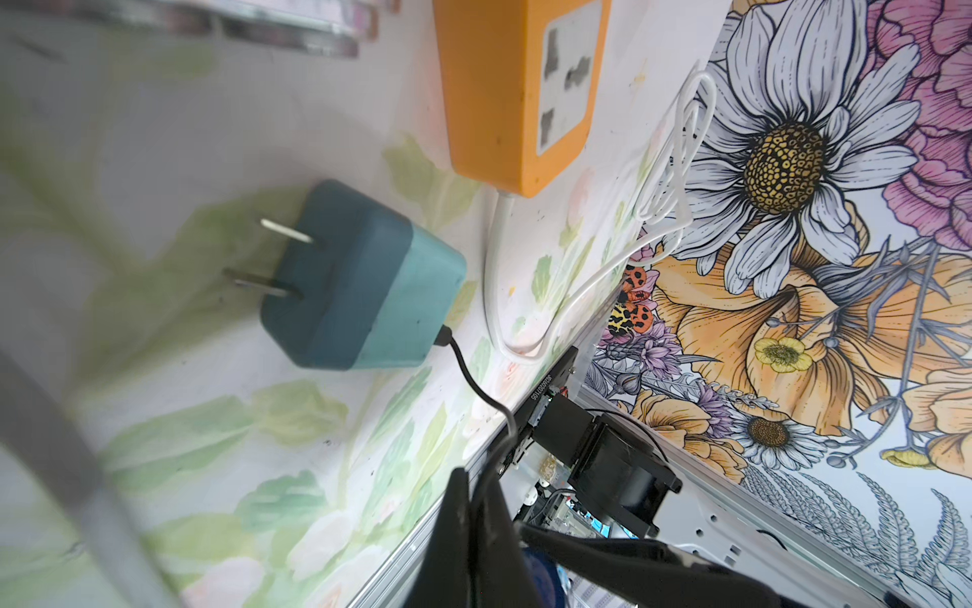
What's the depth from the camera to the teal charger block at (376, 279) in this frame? The depth is 8.6 centimeters.
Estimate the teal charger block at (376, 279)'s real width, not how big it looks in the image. It's about 4.9 centimeters across.
